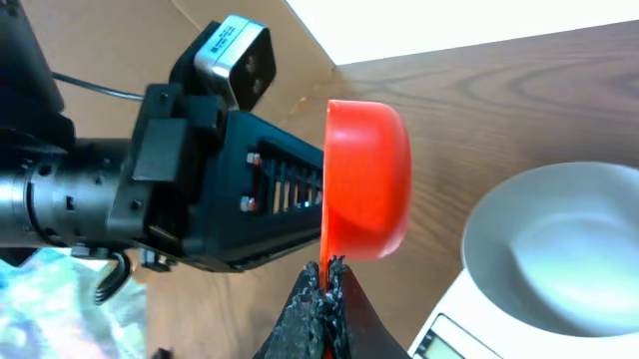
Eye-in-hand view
Operator: Give me the in-plane correction for aiming the gripper at the scoop.
[a] right 0.02 meters, up 0.04 meters
[b] right 0.02 meters, down 0.04 meters
Robot: [a] right 0.02 meters, up 0.04 meters
